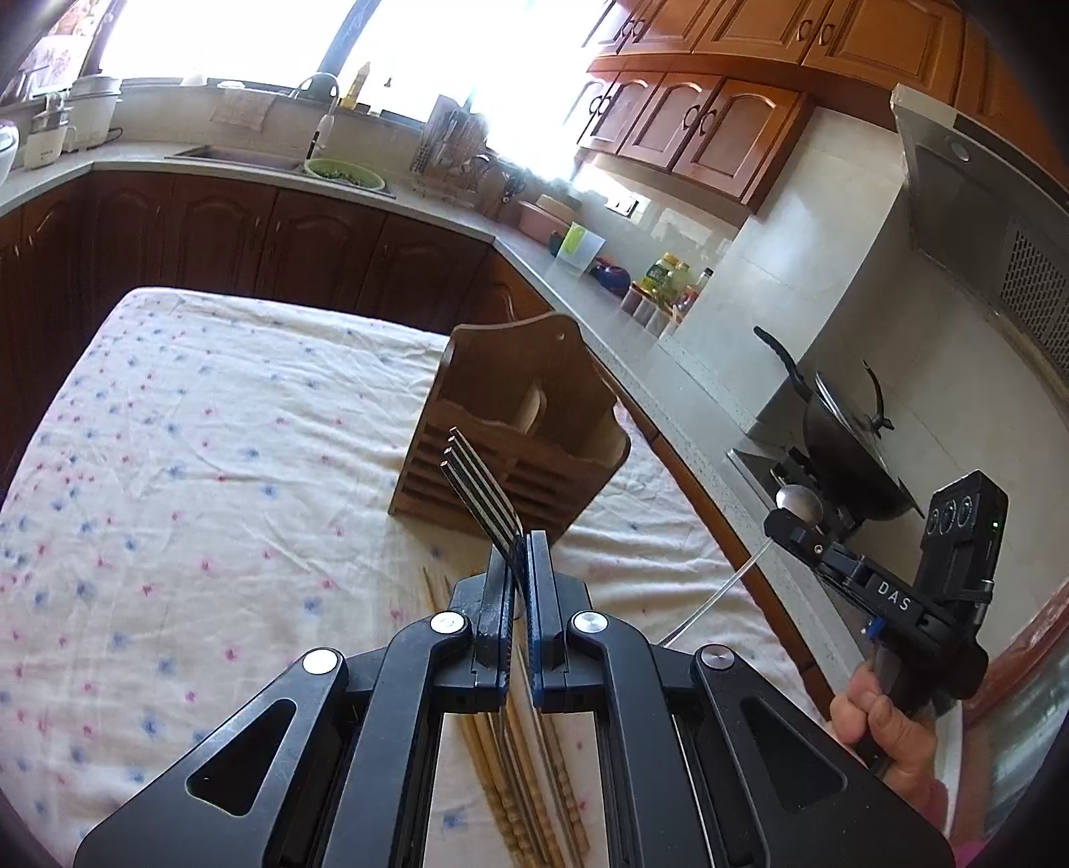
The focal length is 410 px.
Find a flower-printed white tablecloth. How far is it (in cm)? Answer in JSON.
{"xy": [201, 481], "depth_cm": 24.1}
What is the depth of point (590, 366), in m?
0.316
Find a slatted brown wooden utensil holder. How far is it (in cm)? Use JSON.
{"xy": [515, 435], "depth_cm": 27.3}
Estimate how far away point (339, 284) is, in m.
1.159
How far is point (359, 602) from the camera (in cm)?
24.5
